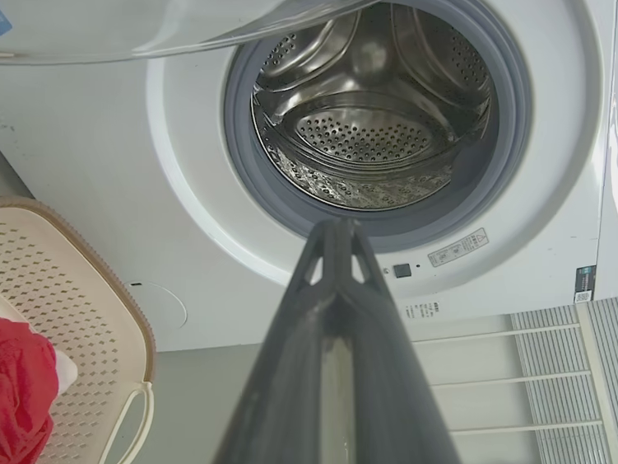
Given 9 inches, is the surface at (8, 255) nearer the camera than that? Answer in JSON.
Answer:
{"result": false}
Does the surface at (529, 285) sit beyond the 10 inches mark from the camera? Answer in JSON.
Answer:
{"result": true}
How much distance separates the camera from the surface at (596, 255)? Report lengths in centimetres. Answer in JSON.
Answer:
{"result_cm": 49.6}
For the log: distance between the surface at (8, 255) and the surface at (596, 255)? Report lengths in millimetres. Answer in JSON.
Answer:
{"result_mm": 717}
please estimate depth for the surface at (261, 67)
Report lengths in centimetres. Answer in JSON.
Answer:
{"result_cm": 43.8}
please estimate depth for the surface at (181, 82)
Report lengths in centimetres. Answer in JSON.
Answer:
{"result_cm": 45.9}
